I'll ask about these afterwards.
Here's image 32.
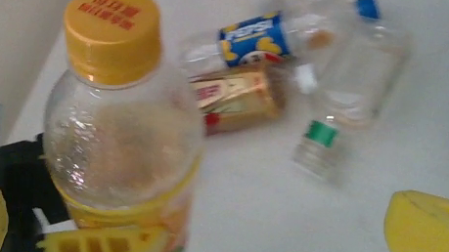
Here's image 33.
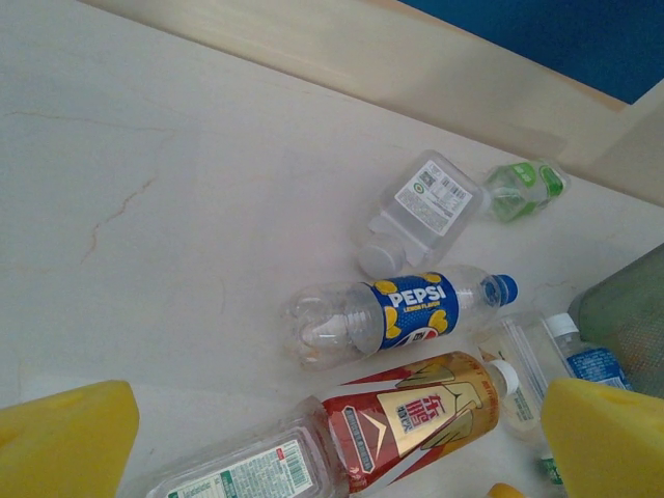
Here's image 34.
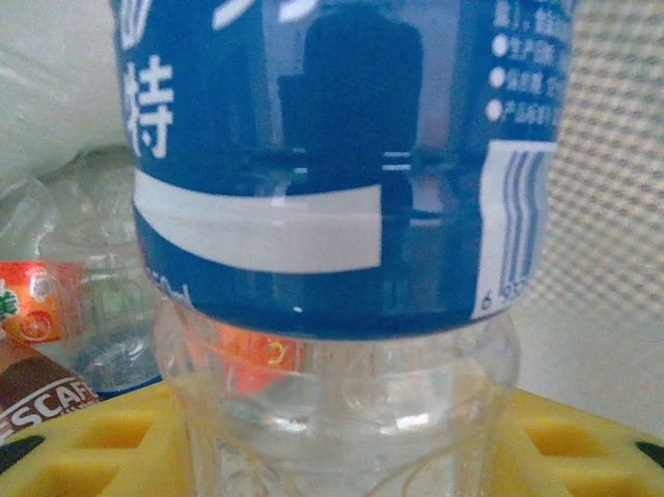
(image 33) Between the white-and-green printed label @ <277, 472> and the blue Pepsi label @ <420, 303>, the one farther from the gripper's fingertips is the blue Pepsi label.
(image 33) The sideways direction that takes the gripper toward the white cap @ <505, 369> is right.
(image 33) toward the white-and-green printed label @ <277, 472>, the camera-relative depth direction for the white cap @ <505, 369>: closer
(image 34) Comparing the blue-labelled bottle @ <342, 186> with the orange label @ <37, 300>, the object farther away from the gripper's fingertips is the orange label.
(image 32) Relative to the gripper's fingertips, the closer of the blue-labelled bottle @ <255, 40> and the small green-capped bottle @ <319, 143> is the small green-capped bottle.
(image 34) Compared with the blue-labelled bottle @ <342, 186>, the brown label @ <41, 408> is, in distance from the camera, farther.
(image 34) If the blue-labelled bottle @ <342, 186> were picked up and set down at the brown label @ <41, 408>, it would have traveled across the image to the left.
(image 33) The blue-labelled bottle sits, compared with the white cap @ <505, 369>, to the left in the photo.
